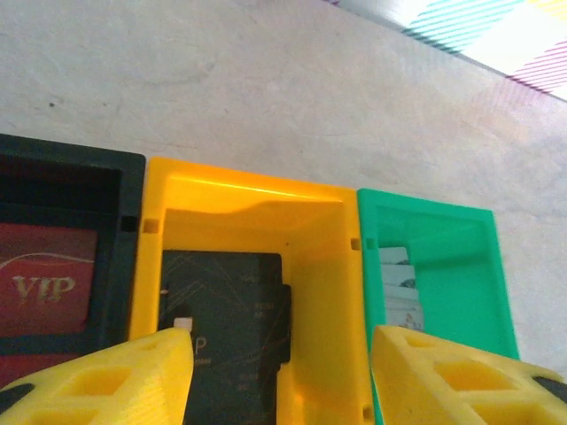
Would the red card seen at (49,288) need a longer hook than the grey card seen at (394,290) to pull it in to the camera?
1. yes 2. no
2. no
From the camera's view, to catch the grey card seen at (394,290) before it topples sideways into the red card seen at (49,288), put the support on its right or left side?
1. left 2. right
1. left
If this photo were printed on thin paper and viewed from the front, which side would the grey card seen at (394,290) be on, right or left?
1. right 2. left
1. right
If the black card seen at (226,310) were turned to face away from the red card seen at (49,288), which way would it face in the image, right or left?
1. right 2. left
1. right
